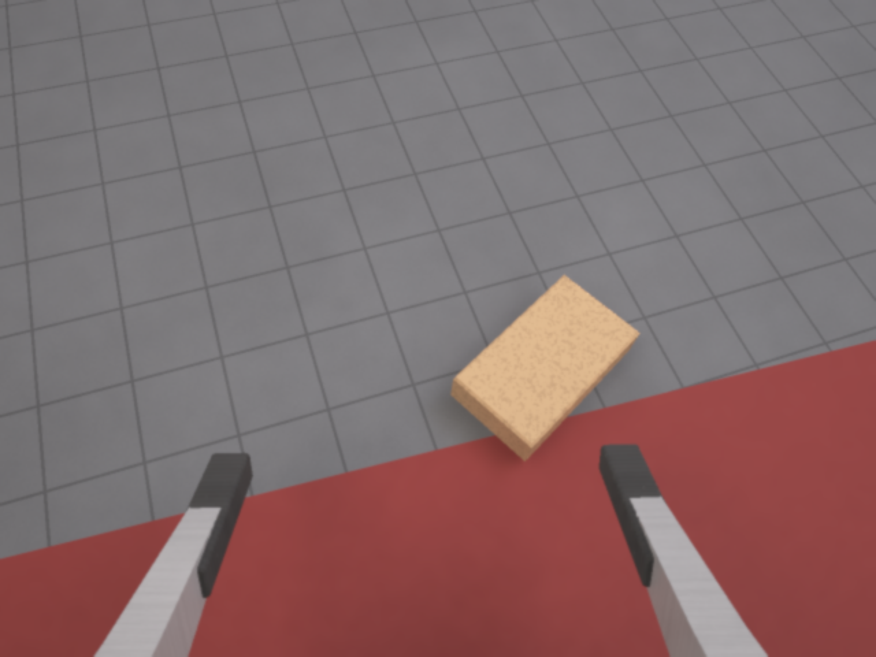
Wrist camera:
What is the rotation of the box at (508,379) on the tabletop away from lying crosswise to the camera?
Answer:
About 46 degrees.
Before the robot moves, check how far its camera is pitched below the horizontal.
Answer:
About 61 degrees.
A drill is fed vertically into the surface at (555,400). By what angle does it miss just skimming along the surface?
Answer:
About 90 degrees.
